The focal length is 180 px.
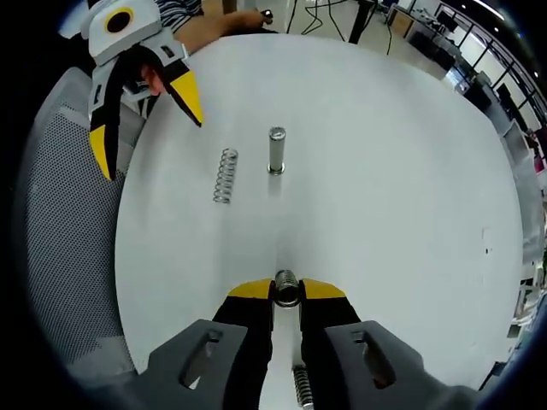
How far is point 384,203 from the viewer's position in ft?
0.558

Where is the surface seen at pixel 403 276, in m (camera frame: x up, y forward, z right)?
(-0.079, 0.148, 0.131)

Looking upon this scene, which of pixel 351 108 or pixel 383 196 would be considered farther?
pixel 351 108

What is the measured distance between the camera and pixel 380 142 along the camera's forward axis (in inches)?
7.62

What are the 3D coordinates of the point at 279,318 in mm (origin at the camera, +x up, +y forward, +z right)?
(-102, 135, -1)

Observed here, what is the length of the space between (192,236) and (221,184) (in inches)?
2.26

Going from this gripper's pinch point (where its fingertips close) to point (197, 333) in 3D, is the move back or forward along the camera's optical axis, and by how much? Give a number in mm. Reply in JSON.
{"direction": "back", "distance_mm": 78}

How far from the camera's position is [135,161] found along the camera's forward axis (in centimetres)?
17.6

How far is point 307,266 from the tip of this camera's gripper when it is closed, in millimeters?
32

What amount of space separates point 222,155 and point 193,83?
7.9cm

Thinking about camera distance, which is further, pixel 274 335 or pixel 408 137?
pixel 408 137

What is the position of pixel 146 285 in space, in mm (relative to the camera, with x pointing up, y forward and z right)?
(-88, 135, -140)

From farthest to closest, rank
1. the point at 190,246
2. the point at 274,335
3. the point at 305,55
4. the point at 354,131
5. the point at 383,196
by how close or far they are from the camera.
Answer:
the point at 305,55, the point at 354,131, the point at 383,196, the point at 190,246, the point at 274,335

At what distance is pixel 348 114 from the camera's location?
204 millimetres

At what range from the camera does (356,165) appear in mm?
181

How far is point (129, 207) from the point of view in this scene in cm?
15.9

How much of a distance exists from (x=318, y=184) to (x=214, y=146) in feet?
0.384

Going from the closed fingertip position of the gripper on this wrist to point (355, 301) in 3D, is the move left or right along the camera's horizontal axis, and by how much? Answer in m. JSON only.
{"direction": "right", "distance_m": 0.066}

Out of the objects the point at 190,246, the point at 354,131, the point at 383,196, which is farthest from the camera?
the point at 354,131

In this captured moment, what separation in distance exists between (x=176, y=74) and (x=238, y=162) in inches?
4.29

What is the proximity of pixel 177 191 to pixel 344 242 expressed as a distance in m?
0.172

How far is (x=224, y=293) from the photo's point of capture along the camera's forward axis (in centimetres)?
14.0

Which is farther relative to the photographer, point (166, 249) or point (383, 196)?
point (383, 196)

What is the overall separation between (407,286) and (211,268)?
20.1 cm

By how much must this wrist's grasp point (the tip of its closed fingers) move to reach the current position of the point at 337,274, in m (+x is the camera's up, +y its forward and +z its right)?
(-0.004, 0.023, 0.047)

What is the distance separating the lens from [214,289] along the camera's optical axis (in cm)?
14.0

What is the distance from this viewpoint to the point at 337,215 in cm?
16.4
